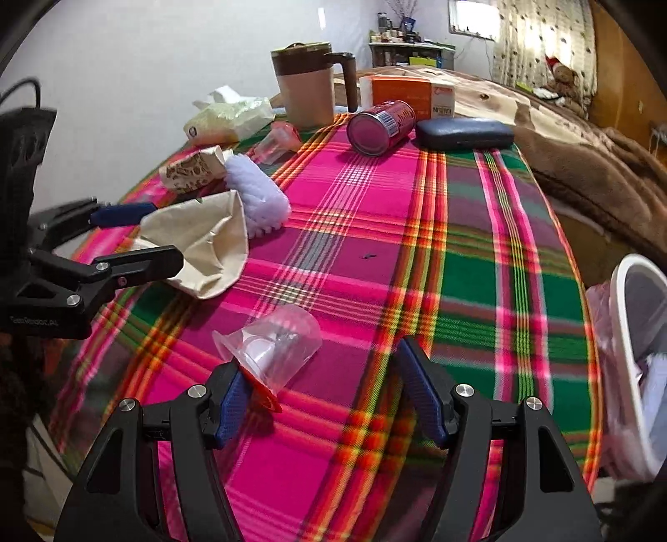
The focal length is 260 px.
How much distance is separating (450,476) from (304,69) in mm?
388

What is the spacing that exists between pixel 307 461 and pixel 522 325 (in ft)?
0.442

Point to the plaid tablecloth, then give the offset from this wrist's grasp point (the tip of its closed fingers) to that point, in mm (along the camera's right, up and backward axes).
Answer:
[375,234], offset (33, 66, -45)

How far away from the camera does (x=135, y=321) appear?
15.1 centimetres

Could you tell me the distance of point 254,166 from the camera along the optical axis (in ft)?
0.699

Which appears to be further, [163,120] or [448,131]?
[163,120]

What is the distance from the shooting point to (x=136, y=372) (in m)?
0.125

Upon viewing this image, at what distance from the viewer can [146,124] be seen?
32.26 inches

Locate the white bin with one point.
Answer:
[634, 334]

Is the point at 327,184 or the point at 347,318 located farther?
the point at 327,184

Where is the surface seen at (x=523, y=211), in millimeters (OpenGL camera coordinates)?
(171, 57, -171)

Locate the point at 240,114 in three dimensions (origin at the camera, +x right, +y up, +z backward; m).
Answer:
(-0.128, 0.242, -0.312)

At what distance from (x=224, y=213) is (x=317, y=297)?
0.273 ft

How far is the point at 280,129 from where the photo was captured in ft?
0.815

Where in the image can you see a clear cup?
(279, 342)

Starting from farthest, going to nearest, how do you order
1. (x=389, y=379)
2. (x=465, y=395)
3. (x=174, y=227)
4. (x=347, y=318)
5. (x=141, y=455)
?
(x=174, y=227)
(x=347, y=318)
(x=389, y=379)
(x=465, y=395)
(x=141, y=455)

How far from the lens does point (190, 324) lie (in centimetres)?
14.6

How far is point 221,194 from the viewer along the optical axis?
0.511 feet

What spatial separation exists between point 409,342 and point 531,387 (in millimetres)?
76

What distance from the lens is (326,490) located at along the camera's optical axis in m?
0.083
